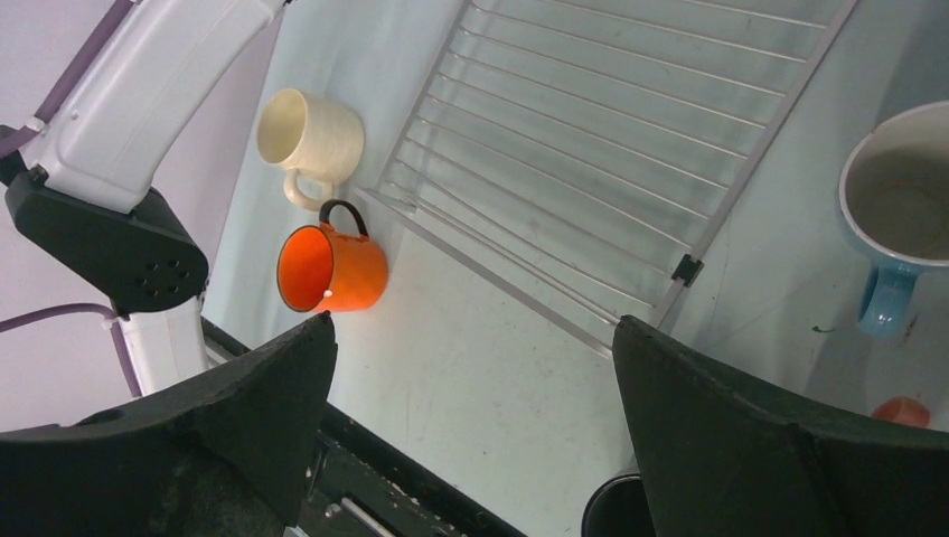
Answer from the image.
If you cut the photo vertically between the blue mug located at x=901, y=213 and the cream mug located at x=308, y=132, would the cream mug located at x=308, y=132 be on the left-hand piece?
yes
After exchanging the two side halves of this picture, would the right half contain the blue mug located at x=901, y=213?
no
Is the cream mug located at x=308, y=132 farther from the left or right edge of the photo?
right
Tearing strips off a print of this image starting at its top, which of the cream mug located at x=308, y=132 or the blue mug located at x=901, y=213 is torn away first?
the cream mug
